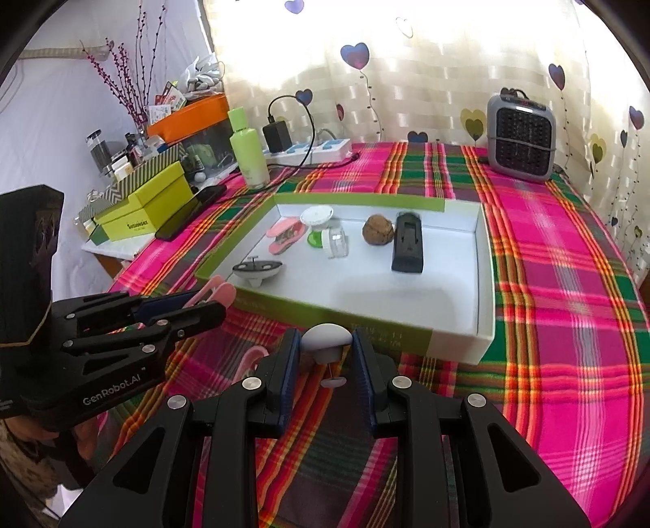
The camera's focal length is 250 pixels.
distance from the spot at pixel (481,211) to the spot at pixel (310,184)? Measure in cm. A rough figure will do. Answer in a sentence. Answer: Taking depth into account, the spot at pixel (481,211) and the spot at pixel (310,184) are 26 cm apart.
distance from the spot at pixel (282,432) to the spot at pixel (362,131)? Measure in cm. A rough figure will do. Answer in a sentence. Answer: Taking depth into account, the spot at pixel (282,432) and the spot at pixel (362,131) are 59 cm apart.
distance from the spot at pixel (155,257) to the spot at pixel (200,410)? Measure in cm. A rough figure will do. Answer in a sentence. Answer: Taking depth into account, the spot at pixel (155,257) and the spot at pixel (200,410) are 37 cm apart.
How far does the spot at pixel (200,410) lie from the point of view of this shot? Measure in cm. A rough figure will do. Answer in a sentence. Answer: In this image, the depth of the spot at pixel (200,410) is roughly 6 cm.
